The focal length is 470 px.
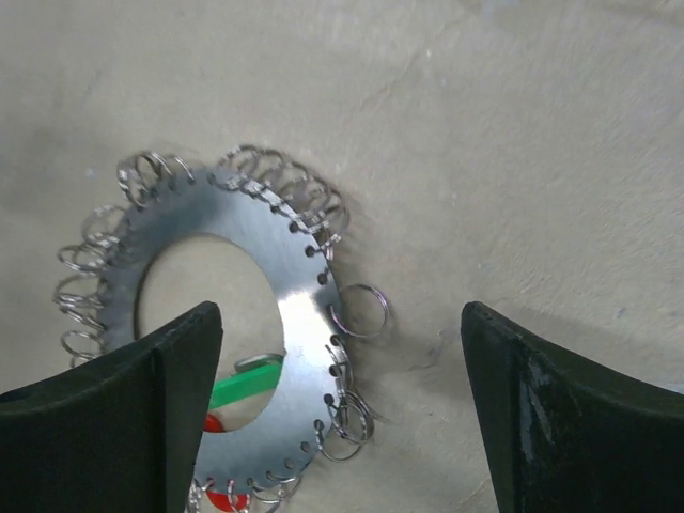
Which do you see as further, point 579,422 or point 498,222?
point 498,222

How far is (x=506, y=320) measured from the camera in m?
0.124

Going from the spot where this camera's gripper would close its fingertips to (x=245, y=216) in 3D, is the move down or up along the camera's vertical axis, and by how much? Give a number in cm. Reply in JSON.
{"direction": "up", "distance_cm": 3.4}

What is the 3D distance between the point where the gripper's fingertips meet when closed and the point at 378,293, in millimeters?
34

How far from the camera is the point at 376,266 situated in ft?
0.588

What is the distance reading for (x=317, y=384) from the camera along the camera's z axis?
0.176 m

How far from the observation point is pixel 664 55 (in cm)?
14.2

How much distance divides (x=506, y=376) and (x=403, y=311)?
70 millimetres

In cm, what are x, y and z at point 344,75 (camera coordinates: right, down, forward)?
(0.1, -7.0, 18.0)

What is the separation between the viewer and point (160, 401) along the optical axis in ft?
0.325

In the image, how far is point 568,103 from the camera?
15.3cm

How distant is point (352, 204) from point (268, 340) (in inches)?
2.69

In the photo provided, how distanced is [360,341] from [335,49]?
4.50 inches

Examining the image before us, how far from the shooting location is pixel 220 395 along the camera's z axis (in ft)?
0.623

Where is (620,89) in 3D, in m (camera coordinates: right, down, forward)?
(0.089, -0.053, 0.147)

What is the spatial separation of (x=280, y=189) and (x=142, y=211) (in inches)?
2.84

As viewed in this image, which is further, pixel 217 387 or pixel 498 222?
pixel 217 387

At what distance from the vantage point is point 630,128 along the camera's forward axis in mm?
147

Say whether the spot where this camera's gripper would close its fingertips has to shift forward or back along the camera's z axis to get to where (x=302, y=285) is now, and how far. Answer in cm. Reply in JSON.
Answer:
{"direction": "forward", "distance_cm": 3.1}

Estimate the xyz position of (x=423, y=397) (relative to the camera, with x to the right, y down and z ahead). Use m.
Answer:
(0.031, 0.054, 0.175)

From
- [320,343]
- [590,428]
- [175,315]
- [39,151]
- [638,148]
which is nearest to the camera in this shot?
[590,428]

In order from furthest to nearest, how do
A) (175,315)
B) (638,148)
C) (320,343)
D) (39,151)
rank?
(39,151) → (175,315) → (320,343) → (638,148)

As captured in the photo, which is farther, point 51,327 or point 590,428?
point 51,327

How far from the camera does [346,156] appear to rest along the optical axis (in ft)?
0.595

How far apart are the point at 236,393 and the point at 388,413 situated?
6.2cm

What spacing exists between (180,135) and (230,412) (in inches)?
4.95

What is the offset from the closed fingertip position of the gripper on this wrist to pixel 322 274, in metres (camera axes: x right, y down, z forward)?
(-0.007, -0.011, 0.029)
